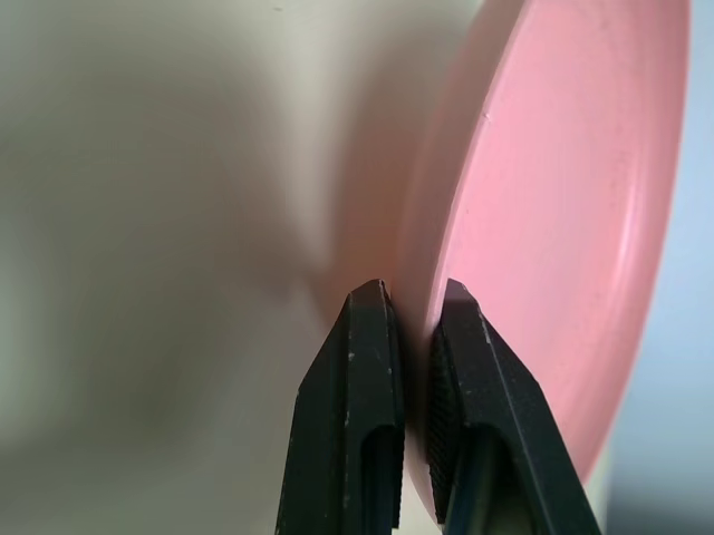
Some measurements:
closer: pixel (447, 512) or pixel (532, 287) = pixel (447, 512)
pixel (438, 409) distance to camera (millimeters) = 68
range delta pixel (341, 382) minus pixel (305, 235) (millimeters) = -57
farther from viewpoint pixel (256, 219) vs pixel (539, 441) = pixel (256, 219)
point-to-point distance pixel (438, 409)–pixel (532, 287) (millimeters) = 103
